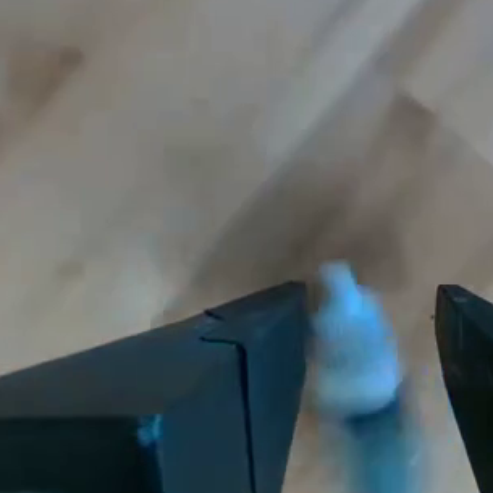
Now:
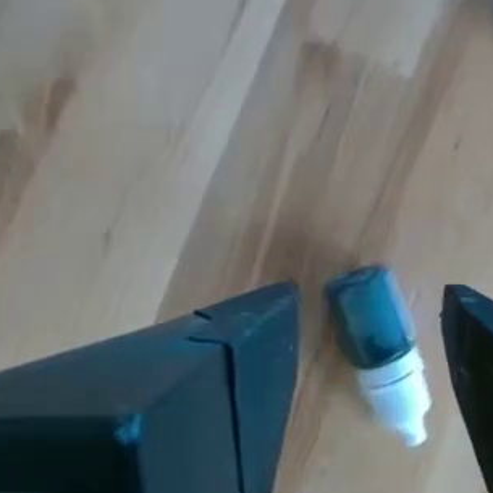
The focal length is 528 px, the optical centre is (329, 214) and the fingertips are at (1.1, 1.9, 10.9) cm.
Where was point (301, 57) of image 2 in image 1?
[391, 110]
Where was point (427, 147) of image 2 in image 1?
out of view
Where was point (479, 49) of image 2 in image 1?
out of view
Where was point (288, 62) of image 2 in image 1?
[373, 110]
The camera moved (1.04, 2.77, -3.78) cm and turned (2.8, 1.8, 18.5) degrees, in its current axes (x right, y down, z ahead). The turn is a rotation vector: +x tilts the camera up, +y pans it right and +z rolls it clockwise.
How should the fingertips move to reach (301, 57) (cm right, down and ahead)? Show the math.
Match in image 1: (391, 110)
Lens distortion: small
With the camera's turn undone = (391, 110) rotated by (-2.8, -1.8, -18.5) degrees = (342, 125)
Parallax in y = 125 - 57 = 68 px
Pixels from centre = 125 - 214 = -89 px
Depth = (focal length * move down - pixels from centre * move ahead) / parallax = (528 * 2.77 - (-89) * (-3.78)) / 68 = (1462.56 - 336.42) / 68 = 1126.14 / 68 = 16.6 cm
Right of the camera = (x - centre x) * depth / focal length = (301 - 329) * 16.6 / 528 = -0.9 cm
Down from the camera = (y - centre y) * depth / focal length = (57 - 214) * 16.6 / 528 = -4.9 cm
From the fingertips = (right, down, depth) - fingertips = (-0.9, -4.9, 16.6) - (1.1, 1.9, 10.9) = (-2.0, -6.8, 5.7) cm
Between the fingers? no
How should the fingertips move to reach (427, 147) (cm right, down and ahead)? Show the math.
Match in image 1: out of view, so can't triangulate
Depth by eye ≈ 15.9 cm
Right of the camera = (x - centre x) * depth / focal length = (427 - 329) * 15.9 / 528 = 3.0 cm
Down from the camera = (y - centre y) * depth / focal length = (147 - 214) * 15.9 / 528 = -2.0 cm
From the fingertips = (right, down, depth) - fingertips = (3.0, -2.0, 15.9) - (1.1, 1.9, 10.9) = (1.9, -3.9, 5.0) cm
Between the fingers? no
